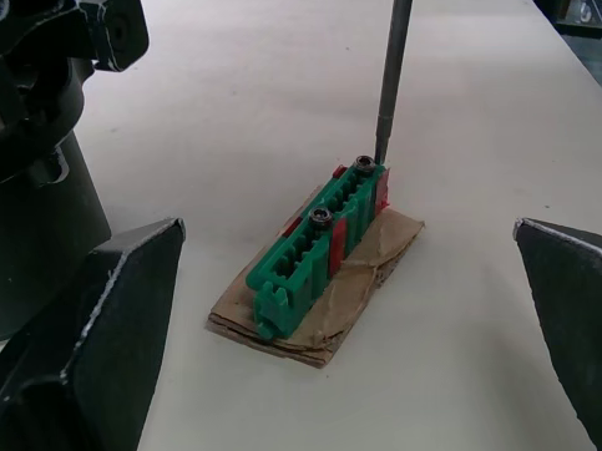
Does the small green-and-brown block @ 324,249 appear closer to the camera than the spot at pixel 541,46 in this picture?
Yep.
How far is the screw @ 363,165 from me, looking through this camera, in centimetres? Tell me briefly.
The estimated depth of the screw @ 363,165 from the camera is 11.8cm.
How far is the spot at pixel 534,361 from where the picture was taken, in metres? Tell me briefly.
Seen from the camera, the spot at pixel 534,361 lies at a depth of 0.098m.
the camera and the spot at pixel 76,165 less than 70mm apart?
Nope.
